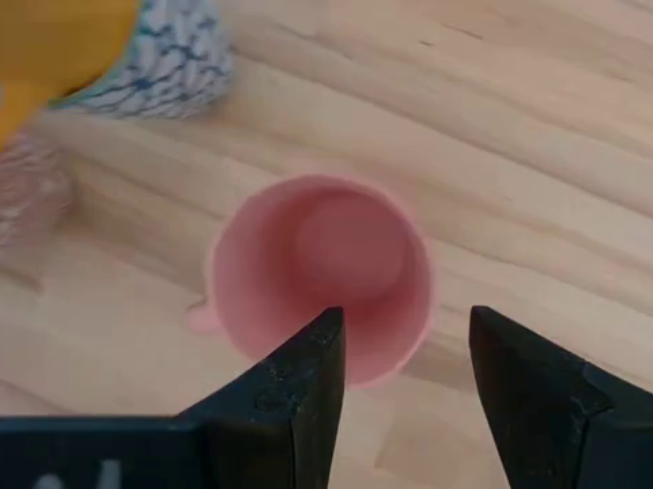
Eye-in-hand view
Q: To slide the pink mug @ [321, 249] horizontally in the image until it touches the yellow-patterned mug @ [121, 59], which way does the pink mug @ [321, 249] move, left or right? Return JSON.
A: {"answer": "left"}
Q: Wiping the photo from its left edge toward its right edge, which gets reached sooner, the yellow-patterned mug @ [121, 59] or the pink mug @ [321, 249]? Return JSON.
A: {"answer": "the yellow-patterned mug"}
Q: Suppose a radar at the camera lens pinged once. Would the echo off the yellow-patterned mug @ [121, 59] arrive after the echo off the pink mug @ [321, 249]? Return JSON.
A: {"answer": "no"}
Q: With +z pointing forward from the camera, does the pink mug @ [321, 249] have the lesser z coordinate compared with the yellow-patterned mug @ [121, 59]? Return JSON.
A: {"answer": "no"}
